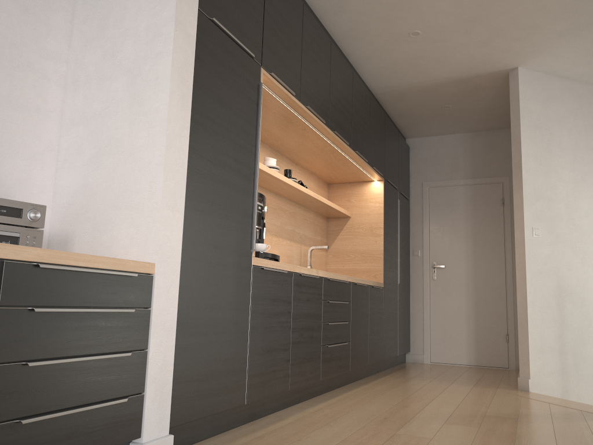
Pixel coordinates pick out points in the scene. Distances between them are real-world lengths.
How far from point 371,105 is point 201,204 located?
9.81ft

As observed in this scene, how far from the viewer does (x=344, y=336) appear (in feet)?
12.8

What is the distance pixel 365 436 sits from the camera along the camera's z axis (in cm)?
246

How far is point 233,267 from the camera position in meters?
2.48

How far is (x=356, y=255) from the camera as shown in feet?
16.9

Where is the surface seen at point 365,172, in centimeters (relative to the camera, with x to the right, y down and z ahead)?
(66, -48, 487)

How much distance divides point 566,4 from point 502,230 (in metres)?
2.80

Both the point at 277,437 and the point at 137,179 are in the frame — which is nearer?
the point at 137,179

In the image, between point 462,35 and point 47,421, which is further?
point 462,35

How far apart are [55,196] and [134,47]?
73cm

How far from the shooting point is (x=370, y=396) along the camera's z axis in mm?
3563

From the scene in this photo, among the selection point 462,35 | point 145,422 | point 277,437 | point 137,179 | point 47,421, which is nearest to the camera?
point 47,421

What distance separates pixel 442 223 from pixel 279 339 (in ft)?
12.1

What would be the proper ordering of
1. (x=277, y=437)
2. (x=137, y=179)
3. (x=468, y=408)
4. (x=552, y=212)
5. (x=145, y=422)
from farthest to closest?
(x=552, y=212) > (x=468, y=408) > (x=277, y=437) > (x=137, y=179) > (x=145, y=422)

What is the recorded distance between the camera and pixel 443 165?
616 centimetres

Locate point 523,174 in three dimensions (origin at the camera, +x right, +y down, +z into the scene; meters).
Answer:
(1.89, -0.40, 4.28)

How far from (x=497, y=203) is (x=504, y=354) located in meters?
1.67

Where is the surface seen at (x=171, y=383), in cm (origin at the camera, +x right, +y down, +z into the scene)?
(-49, 63, 202)

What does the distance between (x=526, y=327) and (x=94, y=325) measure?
3.51m

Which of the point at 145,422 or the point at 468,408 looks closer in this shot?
the point at 145,422

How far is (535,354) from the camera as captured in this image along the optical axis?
160 inches

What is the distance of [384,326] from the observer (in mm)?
4983

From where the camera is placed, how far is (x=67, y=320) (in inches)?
62.5
